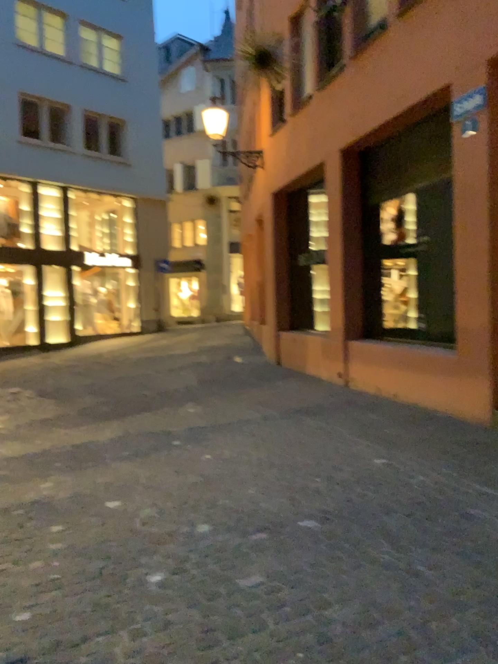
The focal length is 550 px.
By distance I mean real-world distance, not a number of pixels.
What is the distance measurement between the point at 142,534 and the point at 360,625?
150cm

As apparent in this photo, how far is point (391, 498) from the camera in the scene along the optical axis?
3.47 metres

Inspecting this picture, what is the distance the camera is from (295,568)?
2.68 metres

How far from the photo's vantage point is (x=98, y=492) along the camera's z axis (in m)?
4.09

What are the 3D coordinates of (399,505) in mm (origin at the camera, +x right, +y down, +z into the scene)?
(913, 1091, 3346)

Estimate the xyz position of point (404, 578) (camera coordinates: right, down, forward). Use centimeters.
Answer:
(71, 115, 251)

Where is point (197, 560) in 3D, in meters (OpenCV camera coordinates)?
(-0.26, 1.21, 2.84)

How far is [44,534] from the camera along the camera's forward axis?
3355 mm

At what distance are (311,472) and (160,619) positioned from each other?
6.42 ft

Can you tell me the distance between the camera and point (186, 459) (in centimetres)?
473

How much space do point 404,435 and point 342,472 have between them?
111 cm

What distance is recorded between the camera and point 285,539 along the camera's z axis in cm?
300

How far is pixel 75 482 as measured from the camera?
4.40 m

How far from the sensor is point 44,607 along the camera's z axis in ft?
8.28

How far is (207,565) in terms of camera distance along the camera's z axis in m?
2.77
